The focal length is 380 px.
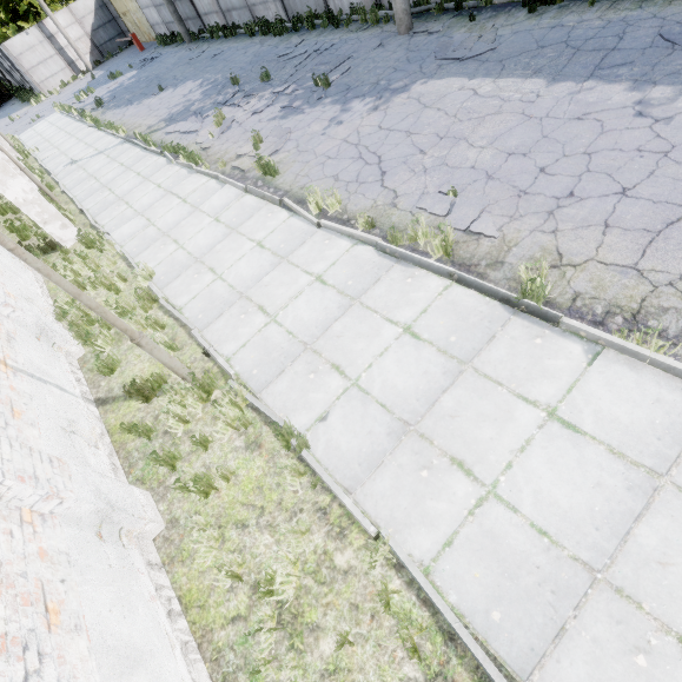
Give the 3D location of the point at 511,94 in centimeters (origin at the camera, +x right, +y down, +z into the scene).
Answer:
(344, -494, 758)

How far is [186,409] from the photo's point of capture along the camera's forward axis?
555 cm

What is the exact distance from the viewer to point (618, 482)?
10.6 feet

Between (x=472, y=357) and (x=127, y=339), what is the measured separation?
6.20 m

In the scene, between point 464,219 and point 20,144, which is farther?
point 20,144

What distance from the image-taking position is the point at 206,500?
4.56m

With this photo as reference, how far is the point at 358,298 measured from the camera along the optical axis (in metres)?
5.69

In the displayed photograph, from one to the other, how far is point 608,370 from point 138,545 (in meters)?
5.36

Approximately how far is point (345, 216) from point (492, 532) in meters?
5.68

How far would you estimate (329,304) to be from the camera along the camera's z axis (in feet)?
19.1

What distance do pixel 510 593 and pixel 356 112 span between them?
10.3 m

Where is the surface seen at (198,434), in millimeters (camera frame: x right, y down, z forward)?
(-1955, 1284, 5212)

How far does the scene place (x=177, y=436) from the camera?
5.25m

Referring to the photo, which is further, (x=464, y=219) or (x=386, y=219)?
(x=386, y=219)

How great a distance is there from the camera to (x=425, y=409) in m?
4.26

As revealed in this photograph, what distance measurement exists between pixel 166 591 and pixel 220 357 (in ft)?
9.84

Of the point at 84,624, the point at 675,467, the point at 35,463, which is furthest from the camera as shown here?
the point at 35,463

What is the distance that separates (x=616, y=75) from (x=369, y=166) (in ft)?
15.2

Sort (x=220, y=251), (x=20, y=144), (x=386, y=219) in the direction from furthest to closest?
(x=20, y=144) > (x=220, y=251) > (x=386, y=219)

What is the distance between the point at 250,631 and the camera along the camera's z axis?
132 inches

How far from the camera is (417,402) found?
434 centimetres

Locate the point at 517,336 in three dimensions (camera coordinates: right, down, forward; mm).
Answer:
(2087, -54, 4393)

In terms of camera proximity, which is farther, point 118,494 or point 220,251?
point 220,251
